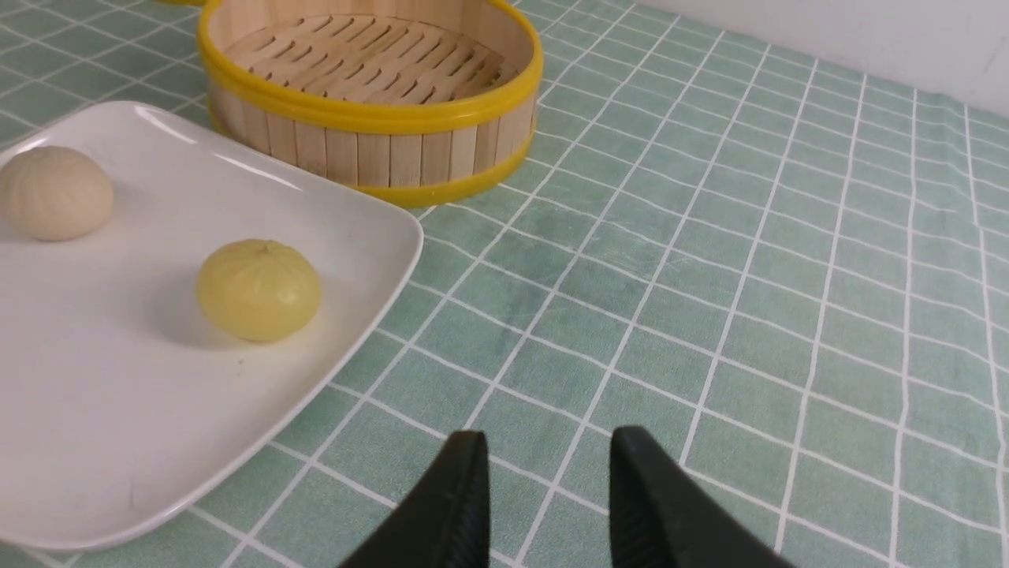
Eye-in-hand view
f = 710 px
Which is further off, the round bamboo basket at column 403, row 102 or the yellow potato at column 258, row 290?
round bamboo basket
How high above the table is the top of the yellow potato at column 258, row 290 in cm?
4.7
